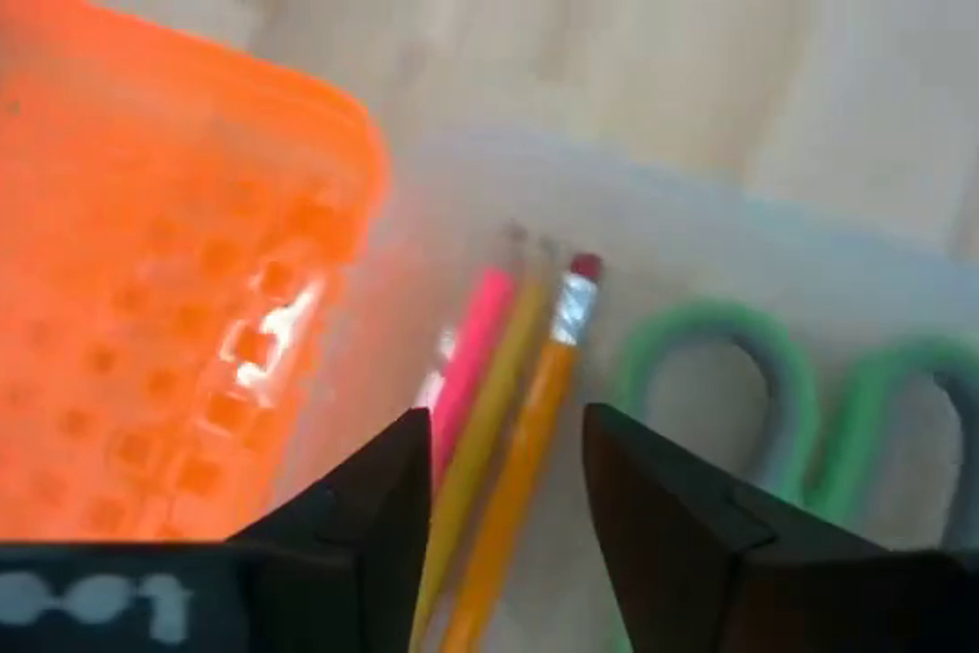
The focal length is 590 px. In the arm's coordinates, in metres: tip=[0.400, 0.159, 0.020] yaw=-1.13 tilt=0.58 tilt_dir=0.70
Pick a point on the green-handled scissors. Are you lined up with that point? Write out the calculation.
Green-handled scissors: at (796, 403)
Where the gripper would land: (520, 438)
Error right in the picture ≈ 0.057 m
Error up in the picture ≈ 0.005 m
Picture right, in the arm's axes = (cos(yaw), sin(yaw)) = (cos(-1.13), sin(-1.13)) = (0.427, -0.904)
Picture up, in the arm's axes = (-sin(yaw), cos(yaw)) = (0.904, 0.427)
Move = error right · picture right + error up · picture up = 0.057 · (0.427, -0.904) + 0.005 · (0.904, 0.427) = (0.029, -0.049) m
Goal = tip + move = (0.400, 0.159) + (0.029, -0.049) = (0.429, 0.110) m
Length of the move = √(0.029² + (-0.049)²) = 0.057 m
Lined up (within 0.02 m)? 0.057 ≥ 0.02, so no
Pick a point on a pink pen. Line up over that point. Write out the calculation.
Pink pen: at (470, 370)
Where the gripper would land: (520, 438)
Error right in the picture ≈ -0.011 m
Error up in the picture ≈ 0.014 m
Picture right, in the arm's axes = (cos(yaw), sin(yaw)) = (cos(-1.13), sin(-1.13)) = (0.427, -0.904)
Picture up, in the arm's axes = (-sin(yaw), cos(yaw)) = (0.904, 0.427)
Move = error right · picture right + error up · picture up = -0.011 · (0.427, -0.904) + 0.014 · (0.904, 0.427) = (0.008, 0.016) m
Goal = tip + move = (0.400, 0.159) + (0.008, 0.016) = (0.408, 0.175) m
Length of the move = √(0.008² + 0.016²) = 0.018 m
Lined up to begin with (within 0.02 m)? 0.018 < 0.02, so yes
